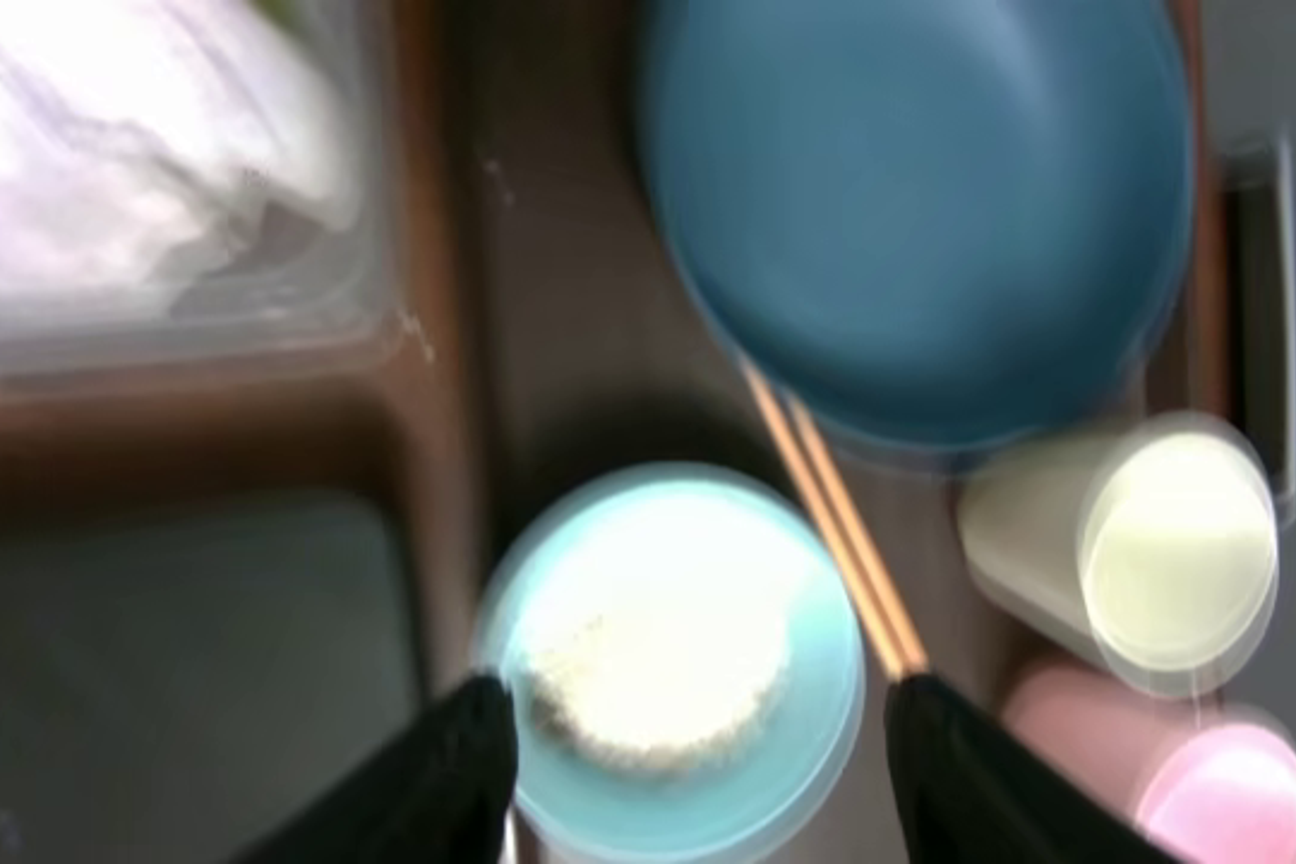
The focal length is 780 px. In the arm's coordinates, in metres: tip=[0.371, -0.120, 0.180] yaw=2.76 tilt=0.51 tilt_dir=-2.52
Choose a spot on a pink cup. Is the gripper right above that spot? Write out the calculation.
Pink cup: pixel (1186, 769)
Where the gripper would land: (554, 532)
Offset right in the image ~ 0.193 m
Offset up in the image ~ -0.076 m
Image right, in the arm's axes = (cos(yaw), sin(yaw)) = (cos(2.76), sin(2.76)) = (-0.928, 0.372)
Image up, in the arm's axes = (-sin(yaw), cos(yaw)) = (-0.372, -0.928)
Move = offset right * image right + offset up * image up = 0.193 * (-0.928, 0.372) + (-0.076) * (-0.372, -0.928) = (-0.151, 0.142) m
New position = tip + move = (0.371, -0.120) + (-0.151, 0.142) = (0.220, 0.022) m
Length of the move = sqrt((-0.151)**2 + 0.142**2) = 0.207 m
Lined up (within 0.02 m)? 0.207 >= 0.02, so no
